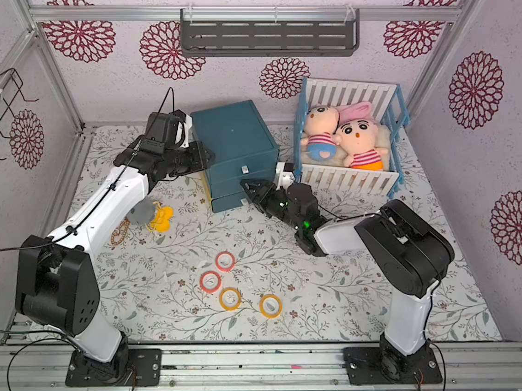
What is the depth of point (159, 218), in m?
0.995
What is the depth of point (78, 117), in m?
1.244
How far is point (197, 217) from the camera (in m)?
0.999
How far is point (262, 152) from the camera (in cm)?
88.5
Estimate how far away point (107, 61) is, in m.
1.087
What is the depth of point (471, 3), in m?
0.914
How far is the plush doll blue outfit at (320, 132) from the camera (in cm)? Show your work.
Endpoints: (317, 160), (322, 105)
Real span ≈ 17.3 cm
Span in the image = √((322 − 317)² + (160 − 105)²) = 55 px
Focal length ≈ 340 px
Depth = focal length × real span / span in the image = 340 × 17.3 / 55 = 106.9 cm
